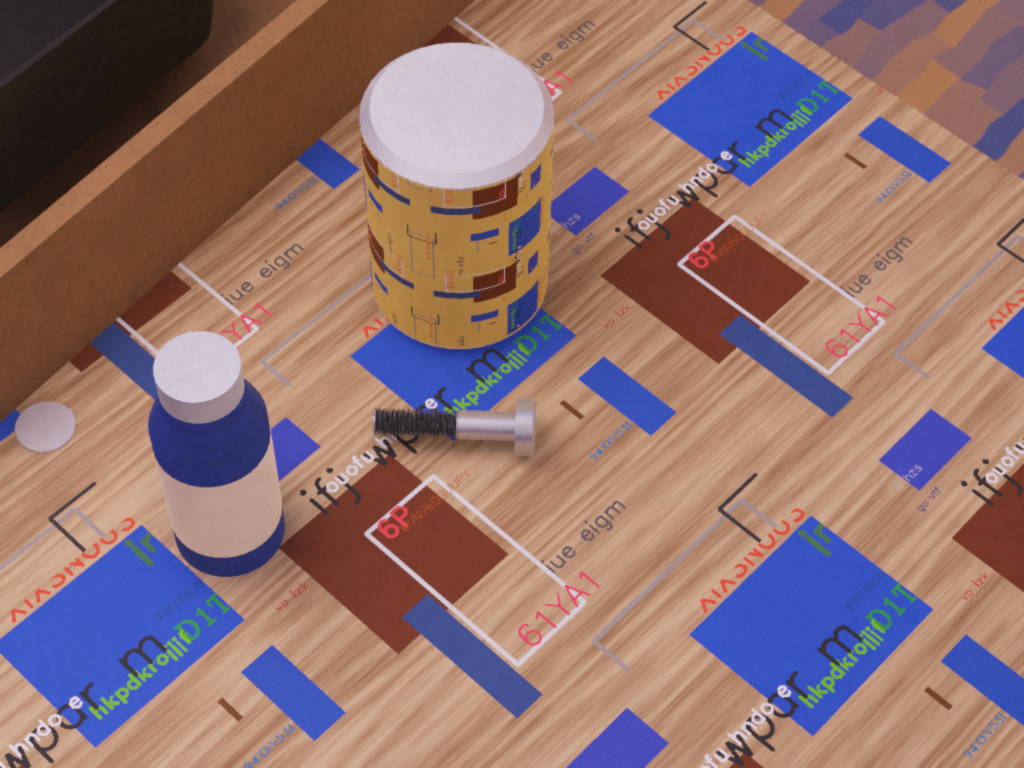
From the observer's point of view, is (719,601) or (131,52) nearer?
(719,601)

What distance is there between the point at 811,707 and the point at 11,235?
1.280 ft

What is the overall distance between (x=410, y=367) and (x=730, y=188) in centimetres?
16.8

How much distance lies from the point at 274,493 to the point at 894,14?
1.20m

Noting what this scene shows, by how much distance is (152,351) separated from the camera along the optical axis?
2.763 ft

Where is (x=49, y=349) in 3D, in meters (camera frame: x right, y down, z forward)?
(-0.186, -0.014, 0.822)

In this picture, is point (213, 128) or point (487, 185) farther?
point (213, 128)

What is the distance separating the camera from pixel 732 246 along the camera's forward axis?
87.7 centimetres

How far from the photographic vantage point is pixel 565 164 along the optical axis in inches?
35.51

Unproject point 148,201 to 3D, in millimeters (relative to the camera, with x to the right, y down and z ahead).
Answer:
(-146, -73, 824)

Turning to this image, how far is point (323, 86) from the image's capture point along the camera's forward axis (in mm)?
887

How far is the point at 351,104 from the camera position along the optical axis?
916 millimetres

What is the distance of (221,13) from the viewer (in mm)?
948

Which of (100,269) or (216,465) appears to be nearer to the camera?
(216,465)

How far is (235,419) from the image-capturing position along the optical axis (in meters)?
0.71

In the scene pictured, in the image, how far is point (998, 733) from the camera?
0.75m

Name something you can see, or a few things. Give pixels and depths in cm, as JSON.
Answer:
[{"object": "bolt", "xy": [464, 424], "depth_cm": 80.4}, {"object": "coin", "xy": [45, 427], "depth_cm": 81.8}]

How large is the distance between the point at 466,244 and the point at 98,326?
167 millimetres
